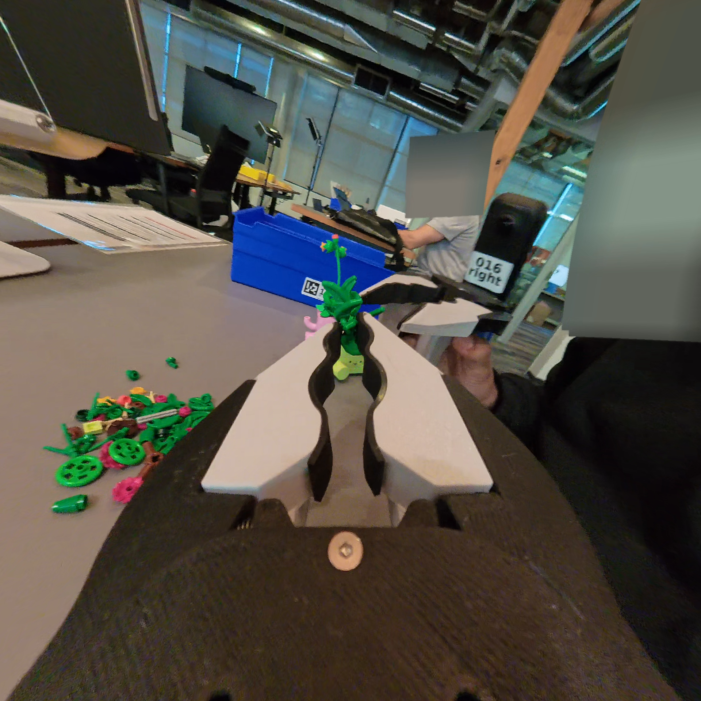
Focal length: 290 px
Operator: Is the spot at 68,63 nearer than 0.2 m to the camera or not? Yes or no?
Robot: no
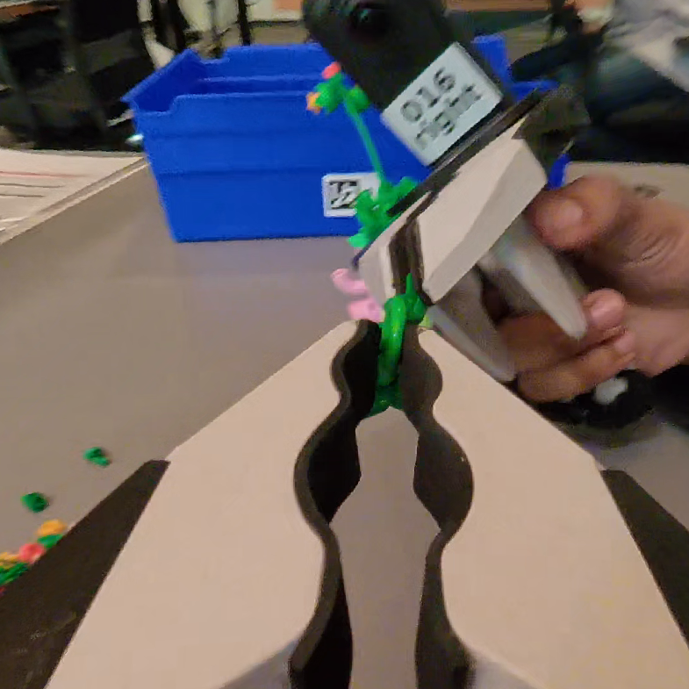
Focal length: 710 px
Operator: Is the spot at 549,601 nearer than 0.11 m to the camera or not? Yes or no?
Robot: yes
